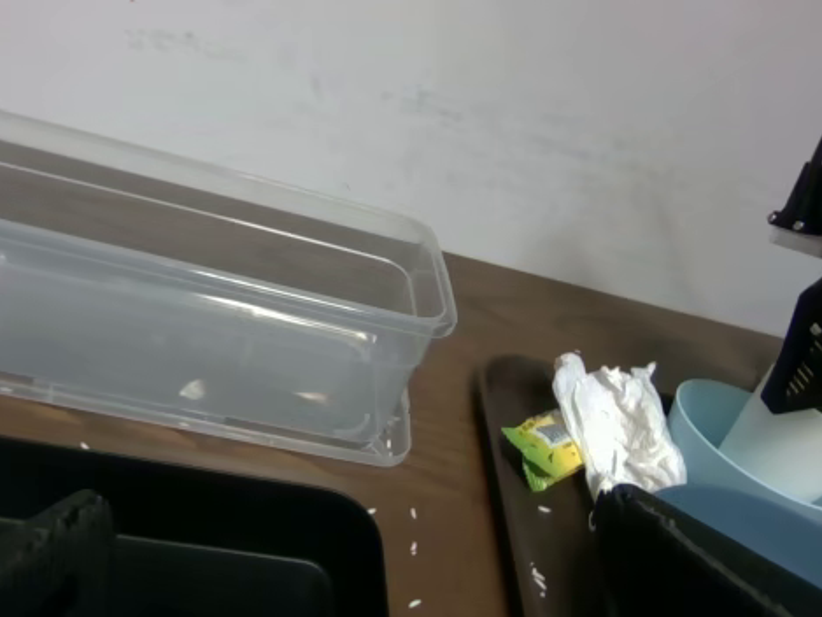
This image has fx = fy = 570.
**how far ahead along the gripper direction is the white tissue paper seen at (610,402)
Tell me briefly.**
The white tissue paper is 9.3 inches ahead.

**Which direction and how far sideways to align the fingertips with the white tissue paper? Tell me briefly.**
Looks like 6.6 inches right.

